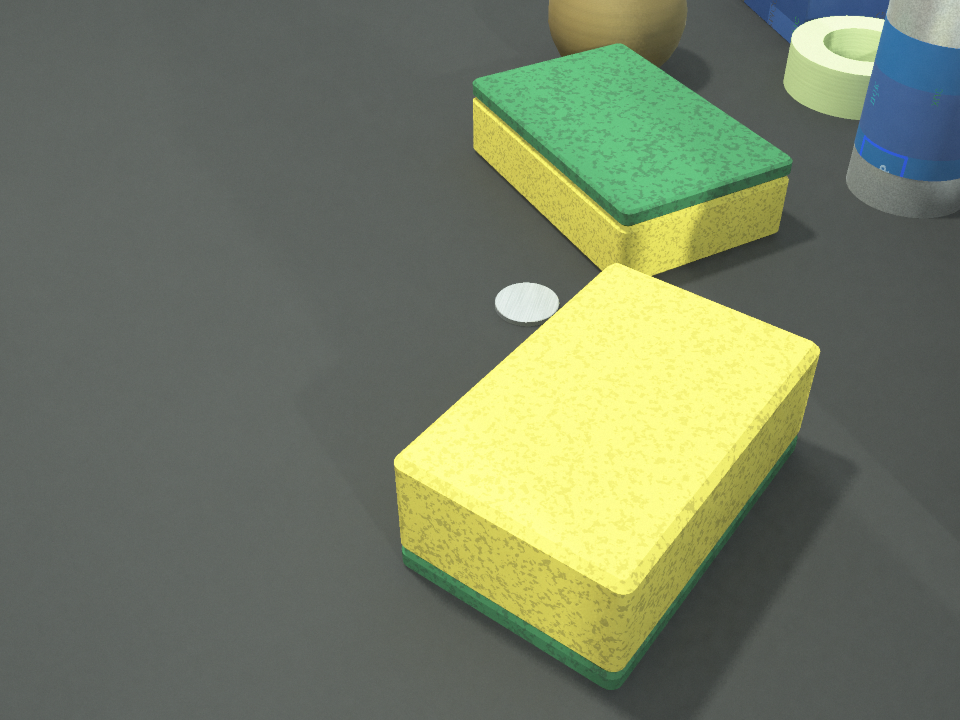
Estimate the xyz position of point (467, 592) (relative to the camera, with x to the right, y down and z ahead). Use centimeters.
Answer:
(-0.3, 5.4, 24.8)

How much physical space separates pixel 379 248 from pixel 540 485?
15.5cm

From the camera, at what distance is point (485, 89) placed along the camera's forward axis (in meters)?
0.386

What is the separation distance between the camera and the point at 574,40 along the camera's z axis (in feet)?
1.395

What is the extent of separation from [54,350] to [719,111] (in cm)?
23.3

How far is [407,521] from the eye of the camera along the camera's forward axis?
247mm

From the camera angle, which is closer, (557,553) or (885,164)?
(557,553)

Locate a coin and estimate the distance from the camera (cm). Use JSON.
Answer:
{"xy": [526, 304], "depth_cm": 33.5}

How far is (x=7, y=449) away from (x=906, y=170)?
0.297 m

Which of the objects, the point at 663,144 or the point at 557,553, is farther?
the point at 663,144

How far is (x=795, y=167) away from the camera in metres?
0.400

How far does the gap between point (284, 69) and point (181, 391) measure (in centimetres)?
20.8

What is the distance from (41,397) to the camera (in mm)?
308

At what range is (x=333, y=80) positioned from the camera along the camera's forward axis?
0.458 metres

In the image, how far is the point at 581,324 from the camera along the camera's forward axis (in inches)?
10.70

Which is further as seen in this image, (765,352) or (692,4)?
(692,4)

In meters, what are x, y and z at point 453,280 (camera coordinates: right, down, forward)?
(-0.009, -0.026, 0.349)

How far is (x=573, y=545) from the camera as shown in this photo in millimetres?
218
